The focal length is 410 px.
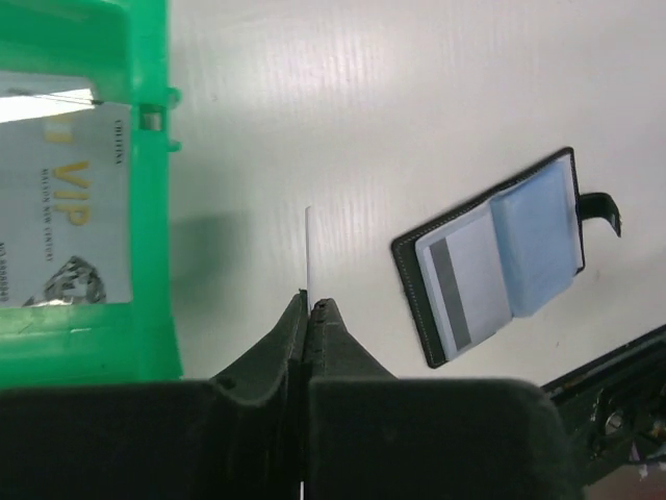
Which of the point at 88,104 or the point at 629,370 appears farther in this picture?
the point at 629,370

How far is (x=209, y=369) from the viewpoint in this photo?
0.222 metres

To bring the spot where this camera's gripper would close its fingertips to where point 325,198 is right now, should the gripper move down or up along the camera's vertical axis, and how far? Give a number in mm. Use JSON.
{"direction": "up", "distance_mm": 50}

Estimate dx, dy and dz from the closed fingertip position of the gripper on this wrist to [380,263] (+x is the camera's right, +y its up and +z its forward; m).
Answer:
(0.034, 0.014, 0.100)

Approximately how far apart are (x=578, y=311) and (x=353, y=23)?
0.295 meters

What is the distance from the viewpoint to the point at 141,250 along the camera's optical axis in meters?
0.120

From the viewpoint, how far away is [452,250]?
0.262 m

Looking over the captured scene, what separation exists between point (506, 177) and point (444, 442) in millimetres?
274

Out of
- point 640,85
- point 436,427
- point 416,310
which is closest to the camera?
point 436,427

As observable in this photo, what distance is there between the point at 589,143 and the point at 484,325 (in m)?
0.157

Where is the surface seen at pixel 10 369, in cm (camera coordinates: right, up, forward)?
(-12.8, -4.5, 15.9)

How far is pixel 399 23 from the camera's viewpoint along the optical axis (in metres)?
0.216

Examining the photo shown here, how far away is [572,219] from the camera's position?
0.983ft

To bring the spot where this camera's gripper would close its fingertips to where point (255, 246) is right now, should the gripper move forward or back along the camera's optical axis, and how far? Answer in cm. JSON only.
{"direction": "forward", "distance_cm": 6.6}

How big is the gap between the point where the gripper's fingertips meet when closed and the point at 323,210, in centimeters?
8.8

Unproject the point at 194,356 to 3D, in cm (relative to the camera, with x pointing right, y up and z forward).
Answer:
(-7.6, -5.4, 21.6)

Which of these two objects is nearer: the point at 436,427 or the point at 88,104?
the point at 436,427

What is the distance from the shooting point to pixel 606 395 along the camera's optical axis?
0.396 m

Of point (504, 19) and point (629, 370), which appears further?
point (629, 370)

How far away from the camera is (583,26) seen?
10.59 inches

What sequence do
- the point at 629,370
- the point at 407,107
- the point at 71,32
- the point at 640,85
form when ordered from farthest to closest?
the point at 629,370 → the point at 640,85 → the point at 407,107 → the point at 71,32

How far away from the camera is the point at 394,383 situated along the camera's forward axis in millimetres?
34

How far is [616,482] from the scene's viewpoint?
0.453 meters

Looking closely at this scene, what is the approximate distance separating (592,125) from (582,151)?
0.020 meters

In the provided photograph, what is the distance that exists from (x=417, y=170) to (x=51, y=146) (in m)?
0.182

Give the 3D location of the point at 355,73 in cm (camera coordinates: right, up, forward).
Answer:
(1.0, 9.5, 21.3)

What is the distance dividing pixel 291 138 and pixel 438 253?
116 millimetres
